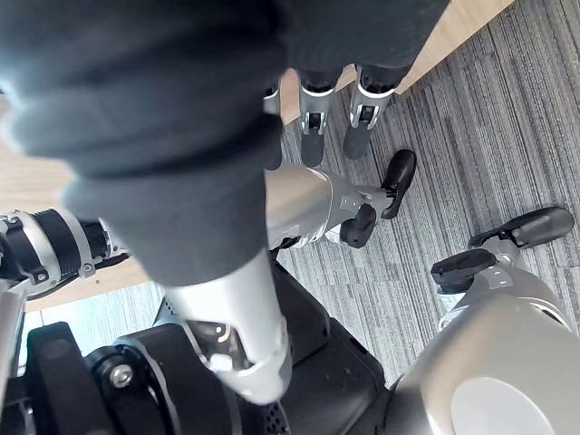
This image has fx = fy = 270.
**The spot at pixel (312, 376) vs the spot at pixel (124, 227): how much deeper into the scene is the first? Report lengths in centimeters. No need to be exact. Say it as you would aloud.**
seven centimetres

**Judging by depth only, is the spot at pixel (146, 184) nearer to the viewer than the spot at pixel (518, 59)? (yes/no)**
yes

**Order the spot at pixel (513, 198) and the spot at pixel (29, 363) by distance to the camera: which is closest?**
the spot at pixel (29, 363)

**the depth at the spot at pixel (523, 123)? Report lengths in centimeters. No need to be exact. Say it as you would aloud.**
fifty-seven centimetres

